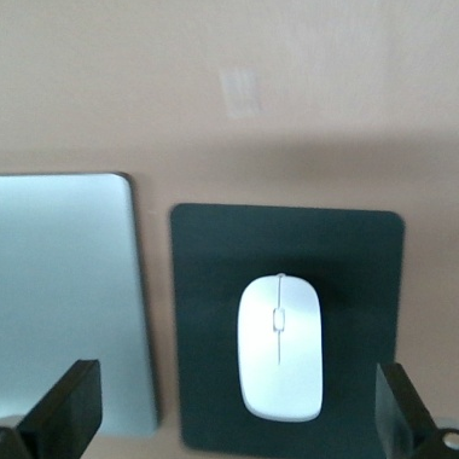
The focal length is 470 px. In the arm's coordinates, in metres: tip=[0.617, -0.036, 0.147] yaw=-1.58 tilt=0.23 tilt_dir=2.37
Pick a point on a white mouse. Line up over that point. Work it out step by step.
White mouse: pixel (280, 323)
Where the gripper would land: (291, 227)
Offset right in the image ≈ -0.004 m
Offset up in the image ≈ -0.060 m
Image right, in the arm's axes = (cos(yaw), sin(yaw)) = (cos(-1.58), sin(-1.58)) = (-0.009, -1.000)
Image up, in the arm's axes = (-sin(yaw), cos(yaw)) = (1.000, -0.009)
Move = offset right × image right + offset up × image up = -0.004 × (-0.009, -1.000) + (-0.060) × (1.000, -0.009) = (-0.060, 0.005) m
Goal = tip + move = (0.617, -0.036) + (-0.060, 0.005) = (0.557, -0.031) m
Distance to move = √((-0.060)² + 0.005²) = 0.060 m
Already lined up (within 0.02 m)? 0.060 ≥ 0.02, so no
